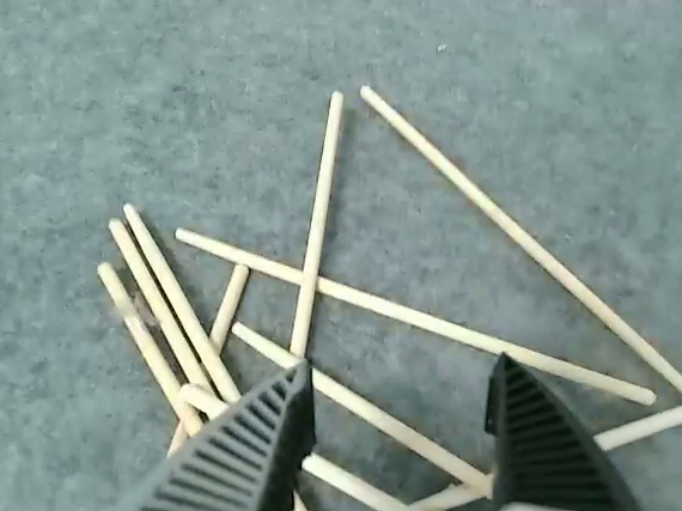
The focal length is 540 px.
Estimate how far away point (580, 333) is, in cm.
17.1
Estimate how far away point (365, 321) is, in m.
0.168
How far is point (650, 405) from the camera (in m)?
0.166
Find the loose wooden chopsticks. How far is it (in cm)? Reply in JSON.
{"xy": [318, 233], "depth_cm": 17.3}
